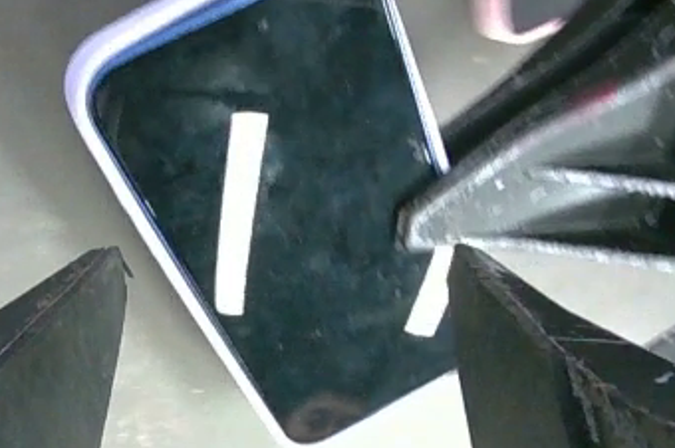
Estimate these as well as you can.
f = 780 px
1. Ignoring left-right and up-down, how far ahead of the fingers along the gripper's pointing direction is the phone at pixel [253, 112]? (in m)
0.039
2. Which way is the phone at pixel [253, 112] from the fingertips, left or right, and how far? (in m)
left by 0.007
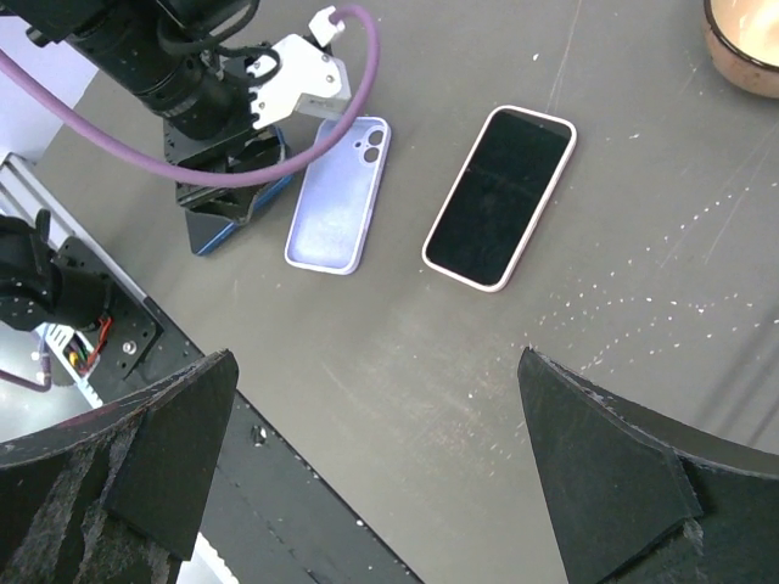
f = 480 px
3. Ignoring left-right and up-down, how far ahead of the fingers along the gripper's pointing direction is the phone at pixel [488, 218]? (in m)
0.216
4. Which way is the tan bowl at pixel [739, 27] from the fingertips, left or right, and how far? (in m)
right by 0.255
